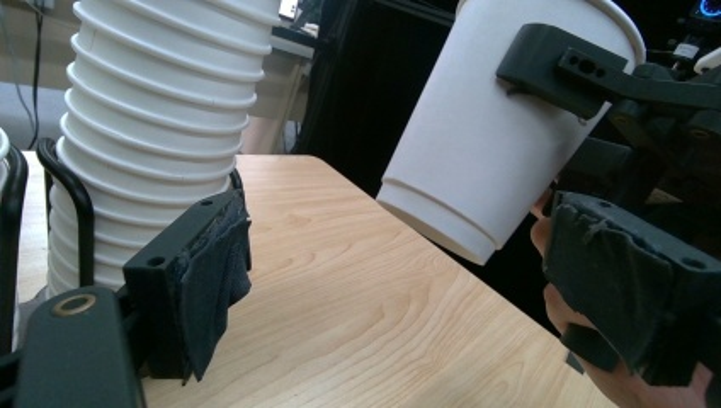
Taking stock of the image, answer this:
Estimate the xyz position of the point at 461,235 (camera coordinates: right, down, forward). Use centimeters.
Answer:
(4.2, 1.3, 15.3)

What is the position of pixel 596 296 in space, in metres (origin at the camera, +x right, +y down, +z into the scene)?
(0.051, 0.020, 0.079)

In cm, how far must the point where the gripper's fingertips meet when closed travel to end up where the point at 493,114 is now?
6.5

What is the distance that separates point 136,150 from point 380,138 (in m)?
1.342

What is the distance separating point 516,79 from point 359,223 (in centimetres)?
41.4

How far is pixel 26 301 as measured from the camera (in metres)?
0.242

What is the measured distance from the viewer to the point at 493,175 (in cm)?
14.7

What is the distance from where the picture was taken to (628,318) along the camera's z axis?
71 mm

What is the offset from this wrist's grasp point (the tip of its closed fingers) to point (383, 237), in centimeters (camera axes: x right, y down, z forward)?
(2.3, 4.5, 41.6)

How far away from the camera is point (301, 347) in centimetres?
30.2

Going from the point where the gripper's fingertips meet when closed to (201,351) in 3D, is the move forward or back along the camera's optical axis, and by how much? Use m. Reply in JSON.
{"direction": "back", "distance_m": 0.038}

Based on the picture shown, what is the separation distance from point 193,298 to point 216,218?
19 millimetres

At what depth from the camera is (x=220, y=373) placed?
0.840 feet

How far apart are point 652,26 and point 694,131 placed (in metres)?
1.216

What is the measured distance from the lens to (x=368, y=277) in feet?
1.397

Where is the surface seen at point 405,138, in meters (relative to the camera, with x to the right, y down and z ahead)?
(0.020, -0.030, 0.168)

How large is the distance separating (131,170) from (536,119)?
181mm

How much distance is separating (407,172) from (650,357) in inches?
4.20

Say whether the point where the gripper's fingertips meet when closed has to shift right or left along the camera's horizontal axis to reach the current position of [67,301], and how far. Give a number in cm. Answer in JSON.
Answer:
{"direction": "left", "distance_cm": 5.9}

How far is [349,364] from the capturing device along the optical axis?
30.5cm

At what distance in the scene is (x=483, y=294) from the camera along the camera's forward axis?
1.612 ft

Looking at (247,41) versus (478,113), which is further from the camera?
(247,41)

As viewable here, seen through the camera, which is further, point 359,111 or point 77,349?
point 359,111

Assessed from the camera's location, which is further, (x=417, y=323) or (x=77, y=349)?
(x=417, y=323)

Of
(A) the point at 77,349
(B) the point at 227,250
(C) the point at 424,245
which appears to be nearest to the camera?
(A) the point at 77,349

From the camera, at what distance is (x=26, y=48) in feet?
3.831

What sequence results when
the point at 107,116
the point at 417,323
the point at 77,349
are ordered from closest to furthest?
1. the point at 77,349
2. the point at 107,116
3. the point at 417,323
